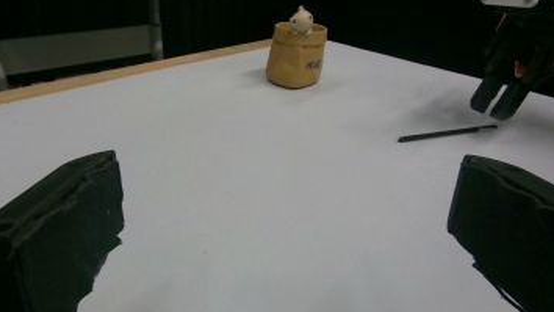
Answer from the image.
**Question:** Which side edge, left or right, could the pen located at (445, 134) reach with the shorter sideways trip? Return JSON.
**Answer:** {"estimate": "right"}

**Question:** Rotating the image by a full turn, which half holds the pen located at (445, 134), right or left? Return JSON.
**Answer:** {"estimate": "right"}

